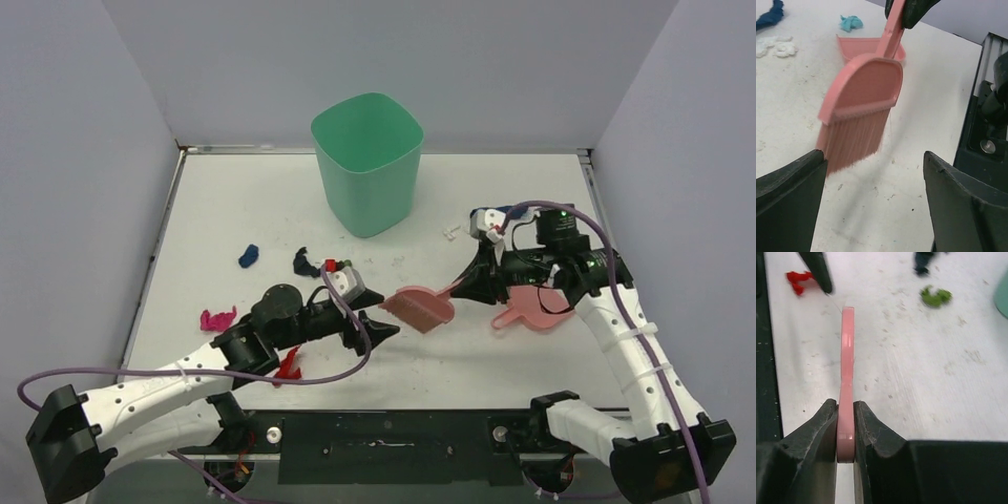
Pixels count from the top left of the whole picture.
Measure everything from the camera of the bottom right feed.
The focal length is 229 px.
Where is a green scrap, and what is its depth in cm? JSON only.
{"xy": [936, 295], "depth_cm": 40.5}
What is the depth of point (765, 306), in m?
0.475
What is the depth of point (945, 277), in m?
0.437
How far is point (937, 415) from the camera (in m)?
0.368
